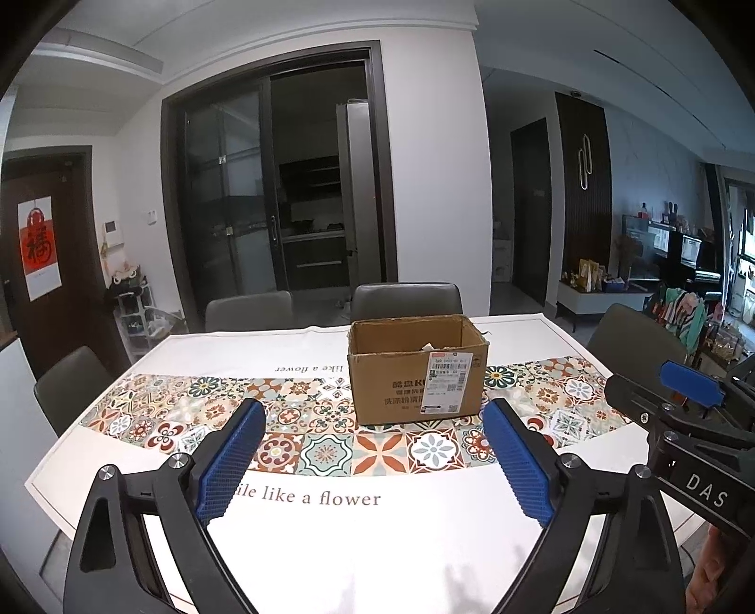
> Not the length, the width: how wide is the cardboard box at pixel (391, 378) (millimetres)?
230 mm.
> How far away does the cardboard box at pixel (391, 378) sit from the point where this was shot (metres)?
0.467 m.
